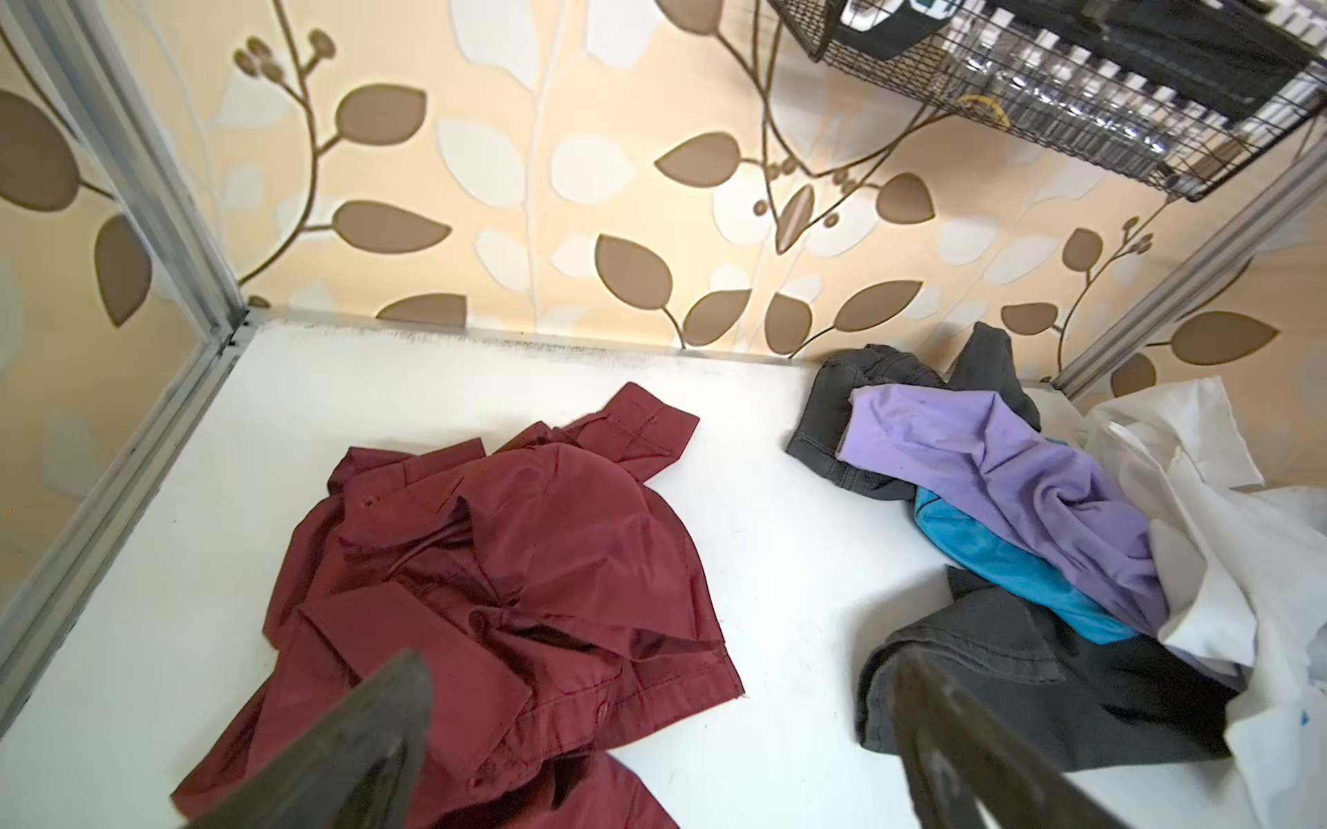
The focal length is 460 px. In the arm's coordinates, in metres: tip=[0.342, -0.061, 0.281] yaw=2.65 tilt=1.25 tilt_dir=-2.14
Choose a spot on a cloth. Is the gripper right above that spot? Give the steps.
Cloth: pixel (513, 562)
Where the gripper would land: (556, 827)
Gap right in the image ≈ -0.052 m
Gap up in the image ≈ 0.125 m
Image right, in the arm's axes = (cos(yaw), sin(yaw)) = (cos(2.65), sin(2.65)) = (-0.882, 0.472)
Image up, in the arm's axes = (-sin(yaw), cos(yaw)) = (-0.472, -0.882)
Move = gap right * image right + gap up * image up = -0.052 * (-0.882, 0.472) + 0.125 * (-0.472, -0.882) = (-0.013, -0.135) m
New position = tip + move = (0.342, -0.061) + (-0.013, -0.135) = (0.329, -0.196) m
Length of the move = sqrt((-0.013)^2 + (-0.135)^2) = 0.136 m
Lined up (within 0.02 m)? 0.136 >= 0.02, so no
